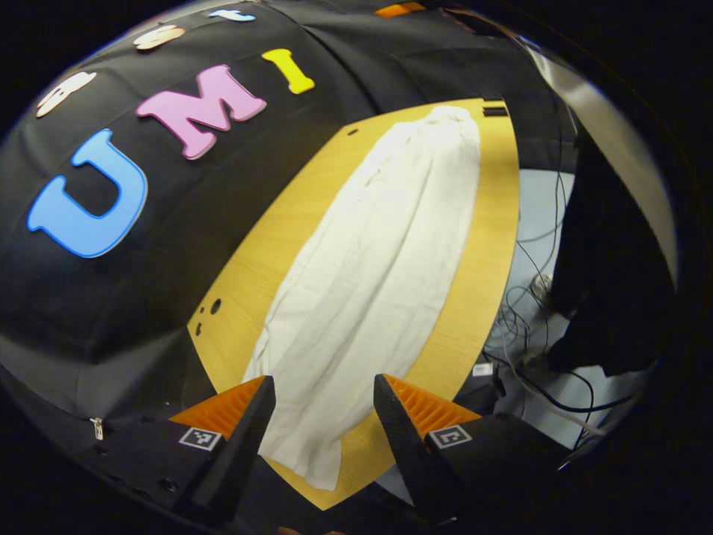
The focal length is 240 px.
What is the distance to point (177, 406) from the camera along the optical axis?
0.452 meters

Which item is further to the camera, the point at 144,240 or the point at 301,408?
the point at 144,240

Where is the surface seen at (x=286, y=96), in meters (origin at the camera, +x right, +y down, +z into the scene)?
(-0.239, -0.765, 0.673)

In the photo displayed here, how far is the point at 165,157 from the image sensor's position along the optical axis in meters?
0.418

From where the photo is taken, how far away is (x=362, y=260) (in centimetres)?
39.4

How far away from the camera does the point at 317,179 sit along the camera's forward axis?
72.4 centimetres

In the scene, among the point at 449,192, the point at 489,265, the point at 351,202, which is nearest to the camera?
the point at 489,265

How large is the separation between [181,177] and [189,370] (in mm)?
683

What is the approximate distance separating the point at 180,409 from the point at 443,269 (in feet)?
2.718

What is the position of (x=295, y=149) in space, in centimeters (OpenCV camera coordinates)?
(-22.2, -52.4, 79.9)

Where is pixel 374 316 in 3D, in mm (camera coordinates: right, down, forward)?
(27, 78, 324)

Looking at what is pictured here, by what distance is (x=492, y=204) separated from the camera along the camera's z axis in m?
0.324

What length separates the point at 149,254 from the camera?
0.464 meters

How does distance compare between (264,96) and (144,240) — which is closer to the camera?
(144,240)

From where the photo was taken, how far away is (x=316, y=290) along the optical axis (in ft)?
1.315

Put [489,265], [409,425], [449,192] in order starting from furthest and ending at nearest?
[449,192] → [489,265] → [409,425]

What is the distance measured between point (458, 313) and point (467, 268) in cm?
7.1

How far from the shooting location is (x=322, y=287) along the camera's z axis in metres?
0.398

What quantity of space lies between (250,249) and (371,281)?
0.477 meters

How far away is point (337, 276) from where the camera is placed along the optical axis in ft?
1.315

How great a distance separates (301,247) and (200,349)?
434 mm

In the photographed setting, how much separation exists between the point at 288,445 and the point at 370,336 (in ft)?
0.771

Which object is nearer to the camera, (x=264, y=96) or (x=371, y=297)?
(x=371, y=297)
